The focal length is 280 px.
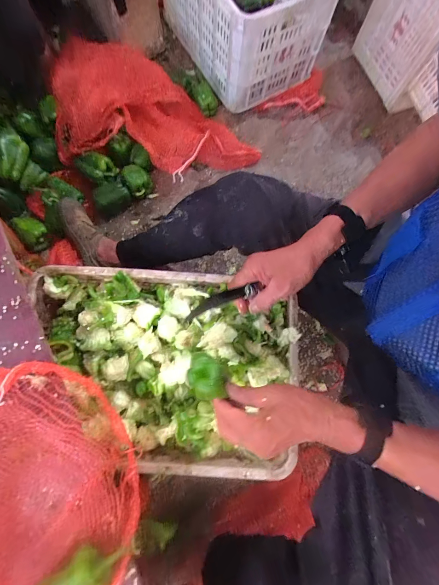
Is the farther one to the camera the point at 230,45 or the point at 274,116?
the point at 274,116

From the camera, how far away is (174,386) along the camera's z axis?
1.667ft

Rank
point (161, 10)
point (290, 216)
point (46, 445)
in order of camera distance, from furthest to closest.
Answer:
point (161, 10), point (290, 216), point (46, 445)

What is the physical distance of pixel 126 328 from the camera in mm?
535

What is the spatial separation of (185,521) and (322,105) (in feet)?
4.306

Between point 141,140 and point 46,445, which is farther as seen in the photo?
point 141,140

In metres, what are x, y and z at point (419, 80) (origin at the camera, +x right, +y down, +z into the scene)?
(0.619, -0.656, 0.858)

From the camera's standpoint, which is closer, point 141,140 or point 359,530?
point 359,530

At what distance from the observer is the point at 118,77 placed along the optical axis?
0.817 meters

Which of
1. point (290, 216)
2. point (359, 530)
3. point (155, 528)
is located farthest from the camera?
point (155, 528)

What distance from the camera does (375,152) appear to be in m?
0.921

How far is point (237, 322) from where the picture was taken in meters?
0.516

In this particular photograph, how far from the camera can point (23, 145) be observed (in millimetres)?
789

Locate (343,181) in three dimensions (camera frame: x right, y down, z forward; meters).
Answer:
(0.402, -0.362, 0.902)

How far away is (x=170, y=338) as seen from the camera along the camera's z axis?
1.663 feet

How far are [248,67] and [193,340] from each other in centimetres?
77.1

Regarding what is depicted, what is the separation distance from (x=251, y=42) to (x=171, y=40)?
433 millimetres

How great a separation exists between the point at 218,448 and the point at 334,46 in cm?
134.7

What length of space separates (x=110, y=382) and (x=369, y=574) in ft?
1.520

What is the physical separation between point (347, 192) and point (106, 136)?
0.761 m

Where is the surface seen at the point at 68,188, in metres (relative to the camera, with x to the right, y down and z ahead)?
(-0.468, -0.322, 0.860)

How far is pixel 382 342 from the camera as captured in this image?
16.16 inches

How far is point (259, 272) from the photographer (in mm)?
405
